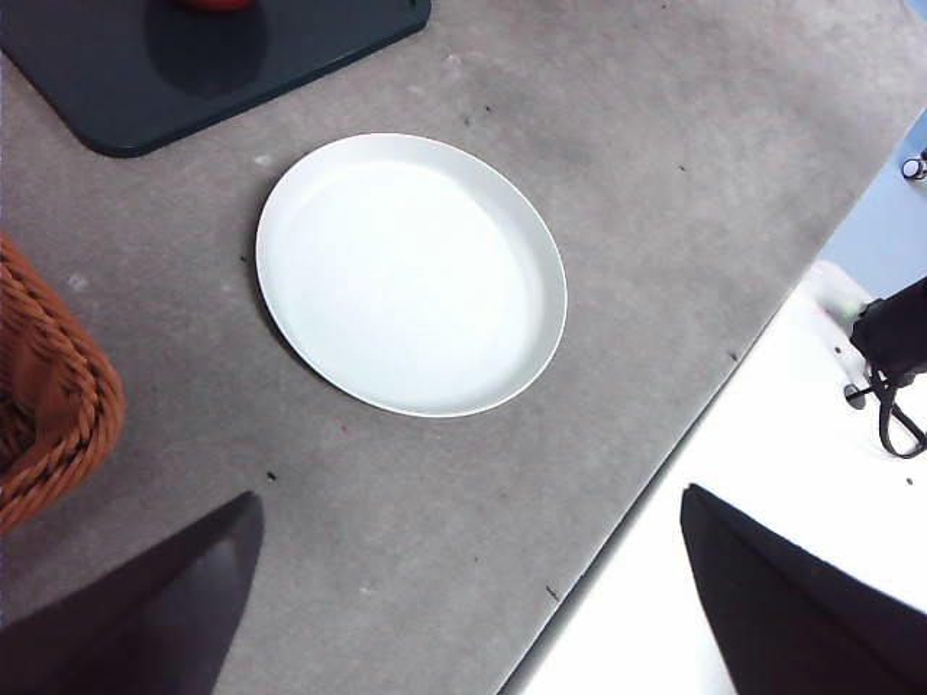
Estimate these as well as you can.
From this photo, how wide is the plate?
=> Somewhere near 18.9 centimetres.
